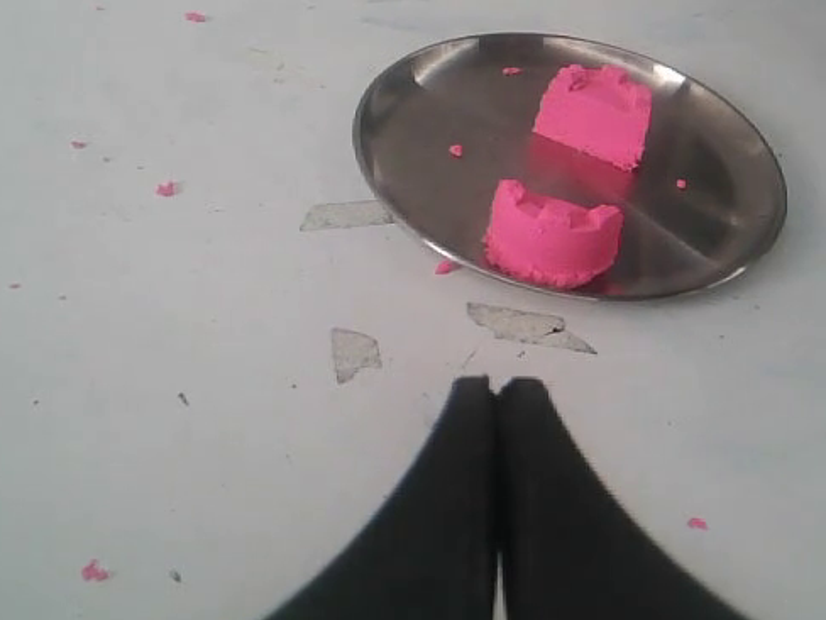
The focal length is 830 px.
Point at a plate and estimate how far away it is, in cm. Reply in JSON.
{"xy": [701, 204], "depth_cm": 49.2}
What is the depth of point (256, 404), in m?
0.350
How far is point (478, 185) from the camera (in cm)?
48.3
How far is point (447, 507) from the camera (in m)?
0.082
